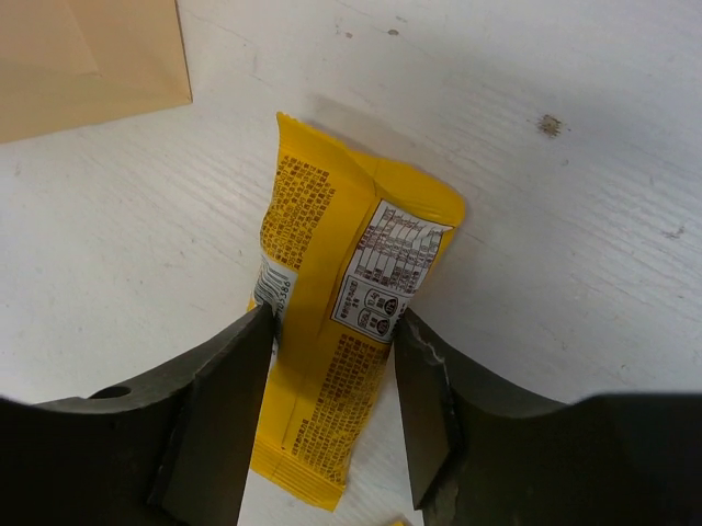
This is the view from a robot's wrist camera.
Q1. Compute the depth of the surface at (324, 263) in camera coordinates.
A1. 13.0 cm

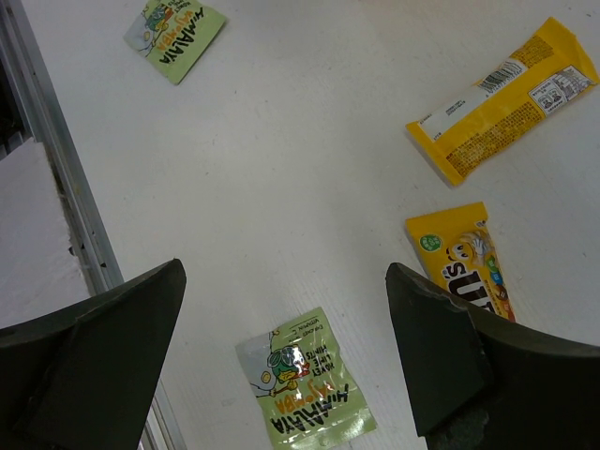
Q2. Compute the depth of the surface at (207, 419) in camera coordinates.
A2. 33.4 cm

